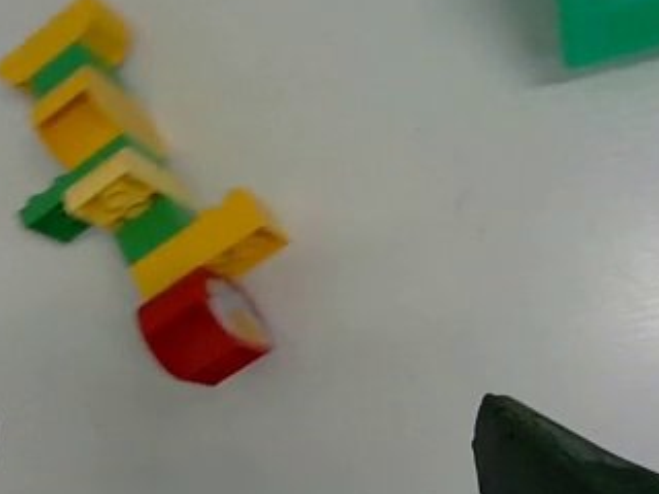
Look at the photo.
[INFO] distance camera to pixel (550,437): 11.6 cm
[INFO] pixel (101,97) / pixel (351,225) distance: 12.4 cm
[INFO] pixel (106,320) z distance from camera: 39.8 cm
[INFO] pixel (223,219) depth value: 33.8 cm
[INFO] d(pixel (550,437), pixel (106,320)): 31.7 cm
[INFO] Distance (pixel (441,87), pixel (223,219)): 11.6 cm
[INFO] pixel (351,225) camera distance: 37.6 cm
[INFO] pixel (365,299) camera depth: 37.2 cm
